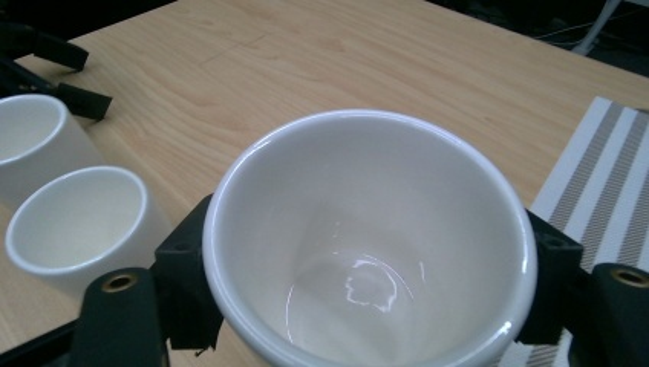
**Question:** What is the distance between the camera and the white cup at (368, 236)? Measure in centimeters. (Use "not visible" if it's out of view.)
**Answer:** About 11.0 cm

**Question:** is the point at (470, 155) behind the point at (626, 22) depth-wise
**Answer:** Nope

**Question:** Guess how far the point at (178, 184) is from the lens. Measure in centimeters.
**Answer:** About 26.0 cm

